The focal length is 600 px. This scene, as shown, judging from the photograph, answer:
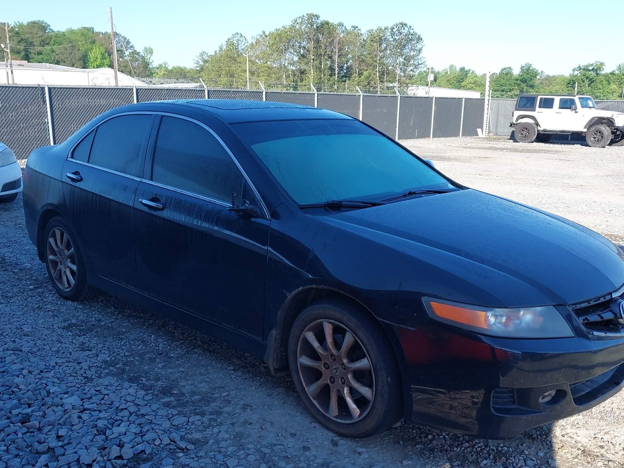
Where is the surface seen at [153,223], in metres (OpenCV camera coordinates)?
(-1.05, -0.07, 4.01)

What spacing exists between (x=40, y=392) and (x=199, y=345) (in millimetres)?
1113

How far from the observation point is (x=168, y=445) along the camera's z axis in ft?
9.99

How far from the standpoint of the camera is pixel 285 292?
3249mm

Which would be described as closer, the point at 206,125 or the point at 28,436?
the point at 28,436

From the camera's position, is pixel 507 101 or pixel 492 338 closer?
pixel 492 338

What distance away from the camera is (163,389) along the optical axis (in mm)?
3630

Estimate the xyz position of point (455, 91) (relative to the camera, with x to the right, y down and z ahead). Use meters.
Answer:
(17.09, -16.95, 72.65)

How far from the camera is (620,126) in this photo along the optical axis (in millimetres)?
23937

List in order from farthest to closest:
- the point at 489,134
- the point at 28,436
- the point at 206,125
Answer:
1. the point at 489,134
2. the point at 206,125
3. the point at 28,436

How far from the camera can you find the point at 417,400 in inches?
110

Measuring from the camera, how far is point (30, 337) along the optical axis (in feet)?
14.3

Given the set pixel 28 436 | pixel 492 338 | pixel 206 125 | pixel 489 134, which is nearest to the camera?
pixel 492 338

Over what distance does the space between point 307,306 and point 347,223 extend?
1.60 ft

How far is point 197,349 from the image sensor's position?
422 centimetres

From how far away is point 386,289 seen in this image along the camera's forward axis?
2834mm

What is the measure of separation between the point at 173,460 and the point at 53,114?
15.2 metres

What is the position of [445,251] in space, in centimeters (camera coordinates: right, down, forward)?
(65, 9, 296)

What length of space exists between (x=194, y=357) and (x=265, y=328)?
93 centimetres

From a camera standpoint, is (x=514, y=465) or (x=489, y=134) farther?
(x=489, y=134)

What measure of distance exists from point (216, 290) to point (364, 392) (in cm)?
116

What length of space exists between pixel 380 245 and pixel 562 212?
7.48 meters

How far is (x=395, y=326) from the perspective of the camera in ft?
9.16
